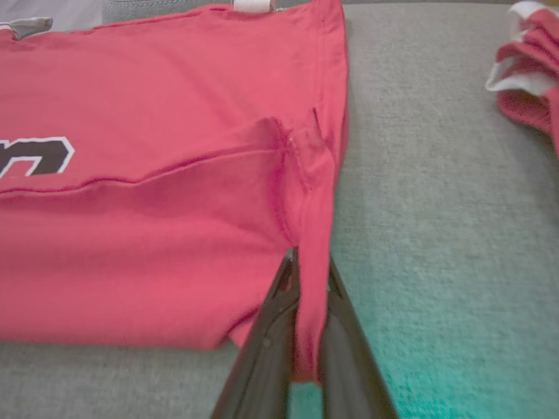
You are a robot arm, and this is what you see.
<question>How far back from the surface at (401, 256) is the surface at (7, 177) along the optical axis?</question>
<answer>about 0.046m</answer>
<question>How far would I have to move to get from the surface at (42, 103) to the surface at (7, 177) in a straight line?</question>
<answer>about 0.064m</answer>
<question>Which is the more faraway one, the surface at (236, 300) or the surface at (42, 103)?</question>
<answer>the surface at (42, 103)</answer>
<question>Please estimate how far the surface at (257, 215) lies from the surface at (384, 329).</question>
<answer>about 0.060m</answer>
